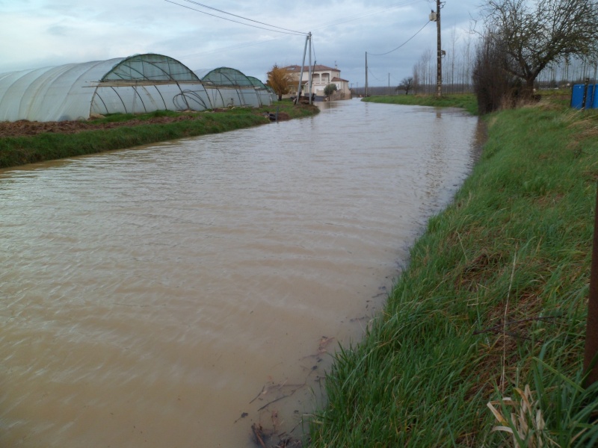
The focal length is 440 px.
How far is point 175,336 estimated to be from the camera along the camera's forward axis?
307 centimetres

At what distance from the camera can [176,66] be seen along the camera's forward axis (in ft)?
84.3

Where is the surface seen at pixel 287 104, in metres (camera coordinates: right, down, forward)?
(-1.02, -10.59, 39.00)

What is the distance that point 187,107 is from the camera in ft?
82.6

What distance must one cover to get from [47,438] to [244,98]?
33.2 m

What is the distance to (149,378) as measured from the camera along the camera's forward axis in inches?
105

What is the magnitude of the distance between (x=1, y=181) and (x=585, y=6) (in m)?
21.9

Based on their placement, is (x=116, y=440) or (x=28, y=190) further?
(x=28, y=190)

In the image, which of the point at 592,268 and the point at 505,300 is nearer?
the point at 592,268

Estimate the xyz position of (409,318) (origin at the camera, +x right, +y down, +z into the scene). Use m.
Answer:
(0.67, 0.57, 2.67)

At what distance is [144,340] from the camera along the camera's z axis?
304 cm

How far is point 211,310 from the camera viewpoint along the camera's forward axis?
341 centimetres

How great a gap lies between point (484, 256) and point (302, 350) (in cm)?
162

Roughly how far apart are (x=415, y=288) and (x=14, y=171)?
36.6ft

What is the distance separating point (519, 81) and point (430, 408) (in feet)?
77.3

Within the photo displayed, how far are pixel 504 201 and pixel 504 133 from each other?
23.1 feet

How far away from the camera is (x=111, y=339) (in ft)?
10.1

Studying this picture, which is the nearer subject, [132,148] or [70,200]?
[70,200]

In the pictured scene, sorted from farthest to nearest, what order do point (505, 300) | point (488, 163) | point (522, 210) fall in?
point (488, 163) > point (522, 210) > point (505, 300)

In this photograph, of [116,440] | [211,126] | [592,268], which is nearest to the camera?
[592,268]

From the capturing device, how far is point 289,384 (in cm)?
258

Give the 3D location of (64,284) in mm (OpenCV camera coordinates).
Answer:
(-2092, 537, 3945)

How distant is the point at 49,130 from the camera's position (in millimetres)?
14555
